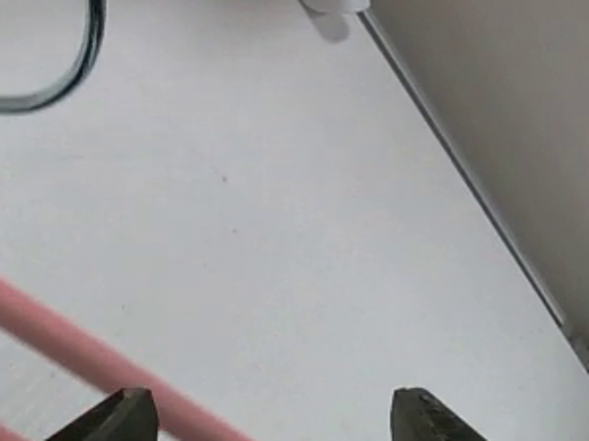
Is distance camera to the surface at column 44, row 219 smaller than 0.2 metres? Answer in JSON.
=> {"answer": false}
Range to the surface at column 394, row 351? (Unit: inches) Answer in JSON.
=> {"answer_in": 15.9}
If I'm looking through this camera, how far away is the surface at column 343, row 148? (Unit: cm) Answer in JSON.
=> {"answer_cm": 44.0}
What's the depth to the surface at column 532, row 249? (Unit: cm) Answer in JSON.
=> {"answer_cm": 57.4}
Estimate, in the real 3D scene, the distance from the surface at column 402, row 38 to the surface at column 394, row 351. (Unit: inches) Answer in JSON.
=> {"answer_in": 9.6}
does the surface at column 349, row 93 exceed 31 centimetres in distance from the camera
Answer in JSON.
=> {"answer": true}
